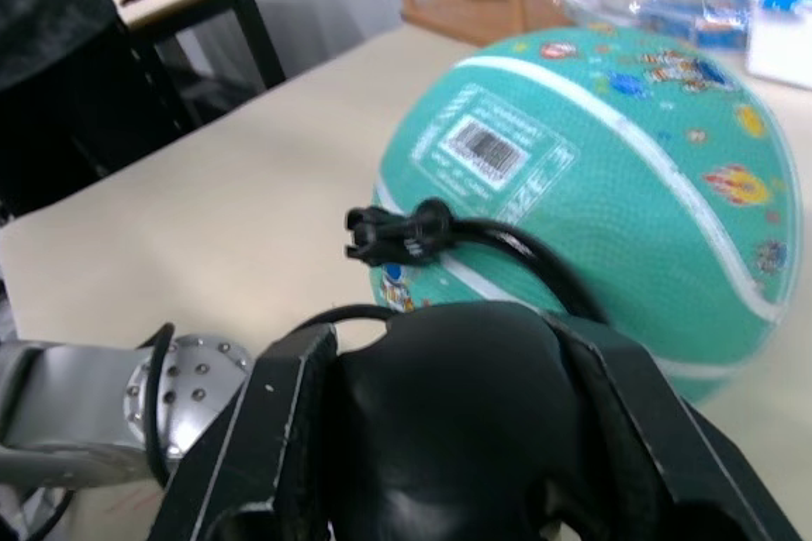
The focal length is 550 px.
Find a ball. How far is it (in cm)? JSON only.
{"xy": [635, 181], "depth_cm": 17.1}
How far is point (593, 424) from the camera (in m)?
0.07
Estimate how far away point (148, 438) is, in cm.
21.8
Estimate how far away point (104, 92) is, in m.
0.93
